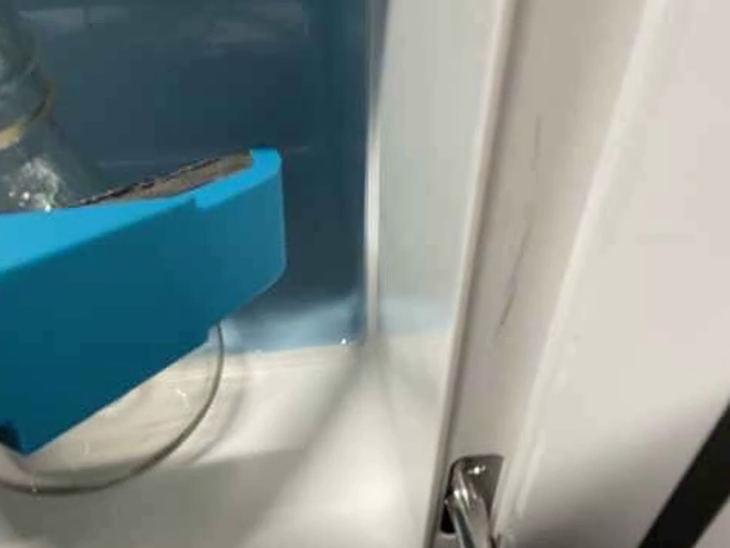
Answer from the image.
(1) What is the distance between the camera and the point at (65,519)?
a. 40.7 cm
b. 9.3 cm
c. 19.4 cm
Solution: c
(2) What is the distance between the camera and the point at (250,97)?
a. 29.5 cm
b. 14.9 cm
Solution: a
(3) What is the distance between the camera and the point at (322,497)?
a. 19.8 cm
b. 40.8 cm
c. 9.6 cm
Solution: a
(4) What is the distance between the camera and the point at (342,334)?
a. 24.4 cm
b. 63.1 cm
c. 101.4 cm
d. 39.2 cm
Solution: a
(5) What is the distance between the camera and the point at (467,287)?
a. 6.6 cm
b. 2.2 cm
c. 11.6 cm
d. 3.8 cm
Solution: c
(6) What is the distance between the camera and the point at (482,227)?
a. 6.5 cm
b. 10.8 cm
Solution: b
